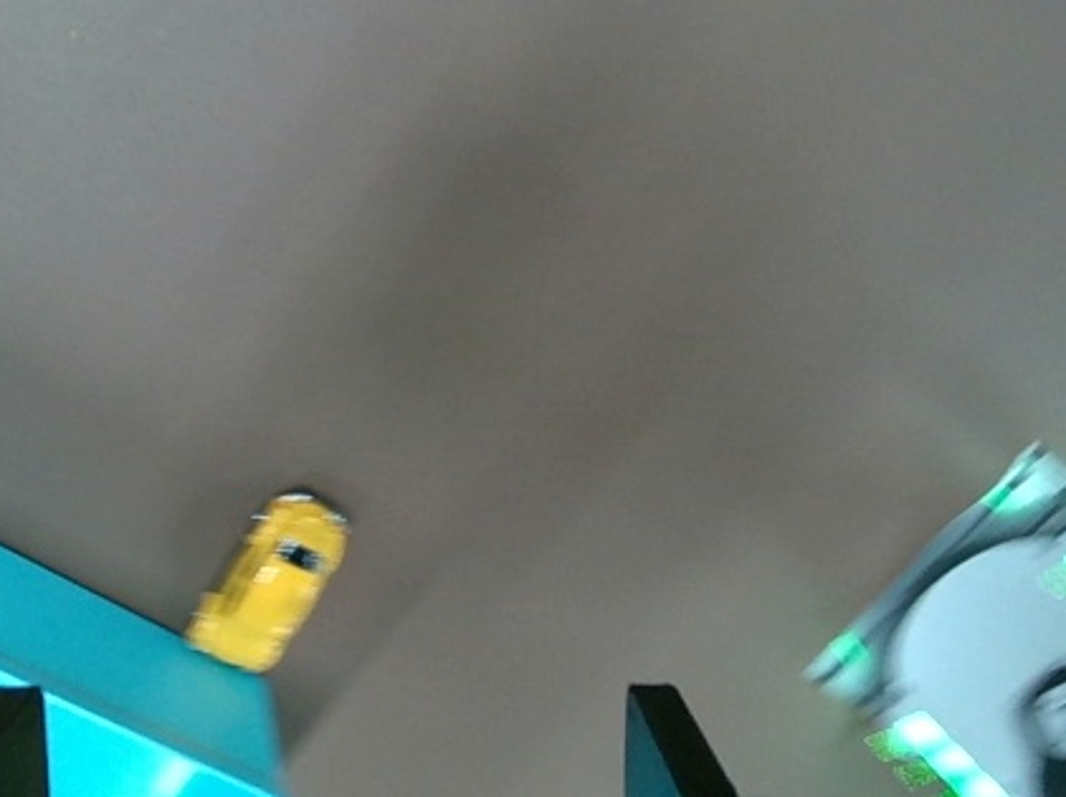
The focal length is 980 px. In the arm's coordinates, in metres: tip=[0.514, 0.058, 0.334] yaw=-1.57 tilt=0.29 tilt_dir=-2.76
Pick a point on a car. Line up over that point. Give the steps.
Car: pixel (294, 547)
Spot straight below the gripper: (299, 224)
Error right in the image: about -0.013 m
Error up in the image: about -0.164 m
Image right, in the arm's axes = (cos(yaw), sin(yaw)) = (cos(-1.57), sin(-1.57)) = (0.001, -1.000)
Image up, in the arm's axes = (-sin(yaw), cos(yaw)) = (1.000, 0.001)
Move = error right * image right + error up * image up = -0.013 * (0.001, -1.000) + (-0.164) * (1.000, 0.001) = (-0.164, 0.013) m
New position = tip + move = (0.514, 0.058) + (-0.164, 0.013) = (0.350, 0.071) m
Distance to move = sqrt((-0.164)^2 + 0.013^2) = 0.165 m
Lined up before the move (within 0.02 m)? 0.165 >= 0.02, so no
